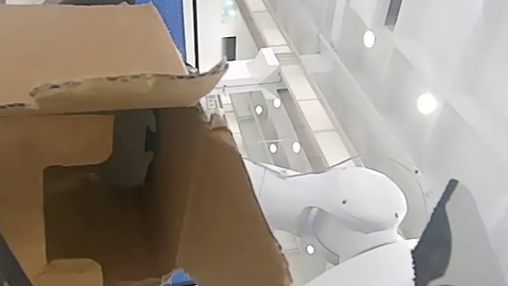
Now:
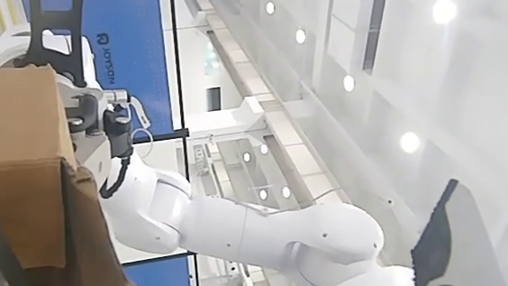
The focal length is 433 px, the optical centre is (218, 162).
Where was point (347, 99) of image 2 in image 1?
[366, 56]
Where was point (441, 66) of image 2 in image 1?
[467, 26]
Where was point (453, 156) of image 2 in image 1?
[469, 120]
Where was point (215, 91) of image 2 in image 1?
[230, 40]
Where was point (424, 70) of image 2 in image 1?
[449, 30]
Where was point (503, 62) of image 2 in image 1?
out of view
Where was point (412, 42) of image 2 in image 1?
out of view
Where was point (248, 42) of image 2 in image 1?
out of view
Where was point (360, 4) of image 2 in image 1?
out of view
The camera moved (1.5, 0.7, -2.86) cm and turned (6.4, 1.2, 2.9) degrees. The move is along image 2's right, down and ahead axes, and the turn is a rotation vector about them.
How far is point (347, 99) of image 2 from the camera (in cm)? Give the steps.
Match in image 1: (366, 56)
Lens distortion: small
Corrected for the turn = (366, 56) rotated by (-6.4, -1.2, -2.9) degrees = (349, 100)
Shift in x = 349 - 347 = 2 px, too small to triangulate
Estimated depth ~ 596.2 cm
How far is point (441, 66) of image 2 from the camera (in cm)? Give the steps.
Match in image 1: (467, 26)
Lens distortion: too large to triangulate
Estimated depth ~ 455.4 cm
